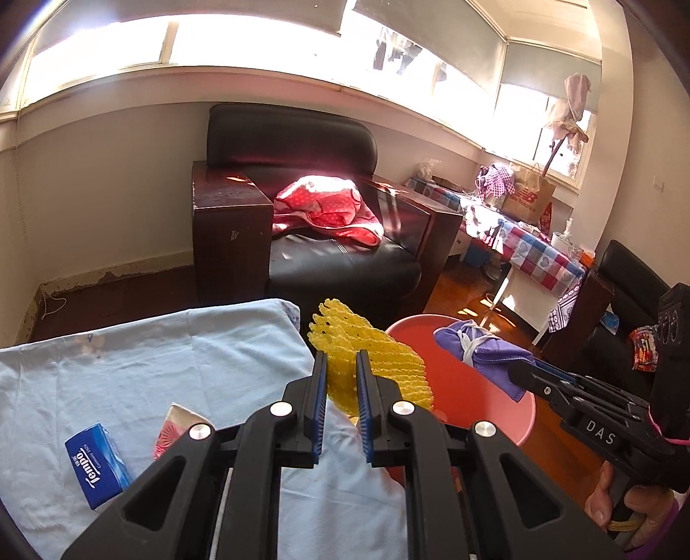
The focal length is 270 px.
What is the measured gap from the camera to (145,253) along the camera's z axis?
103.4 centimetres

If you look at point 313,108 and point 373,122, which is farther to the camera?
point 373,122

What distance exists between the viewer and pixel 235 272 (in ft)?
1.907

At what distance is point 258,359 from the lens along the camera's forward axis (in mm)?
287

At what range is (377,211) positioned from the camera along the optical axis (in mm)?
1067

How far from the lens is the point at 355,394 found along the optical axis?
0.117 m

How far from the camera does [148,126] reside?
0.696m

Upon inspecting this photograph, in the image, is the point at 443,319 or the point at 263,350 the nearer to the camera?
the point at 263,350

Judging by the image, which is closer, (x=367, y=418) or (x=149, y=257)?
(x=367, y=418)

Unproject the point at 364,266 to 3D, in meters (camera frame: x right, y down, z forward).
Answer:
(0.067, -0.080, 0.817)

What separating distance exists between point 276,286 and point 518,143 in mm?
2244

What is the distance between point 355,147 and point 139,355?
46.52 inches

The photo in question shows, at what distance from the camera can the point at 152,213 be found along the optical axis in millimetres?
949

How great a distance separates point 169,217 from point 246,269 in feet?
2.544

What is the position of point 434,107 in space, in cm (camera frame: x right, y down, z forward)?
(63.4, -127.5, 143.1)

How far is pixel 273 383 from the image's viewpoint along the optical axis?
26.7cm

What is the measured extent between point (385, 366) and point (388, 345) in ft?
0.054

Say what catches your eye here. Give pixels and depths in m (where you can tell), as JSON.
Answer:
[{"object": "yellow foam fruit net", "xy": [379, 362]}, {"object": "pink-and-white wrapper", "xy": [173, 435]}, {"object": "blue Tempo tissue pack", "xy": [97, 470]}, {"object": "light blue tablecloth", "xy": [151, 366], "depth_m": 0.236}, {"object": "pink bucket", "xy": [495, 409], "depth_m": 0.313}, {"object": "checked table", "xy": [530, 246], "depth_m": 1.126}]
